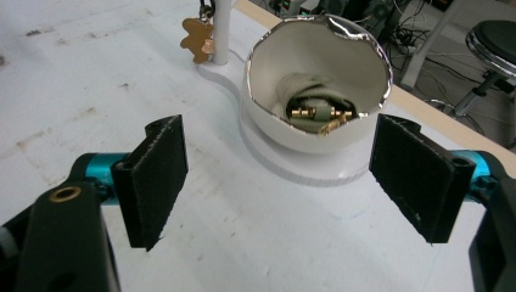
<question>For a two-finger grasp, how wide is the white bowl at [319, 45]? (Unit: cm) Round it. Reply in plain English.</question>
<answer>The span of the white bowl at [319, 45] from edge to edge is 12 cm.</answer>
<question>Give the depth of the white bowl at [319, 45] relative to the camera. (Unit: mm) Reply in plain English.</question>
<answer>The white bowl at [319, 45] is at a depth of 248 mm.</answer>
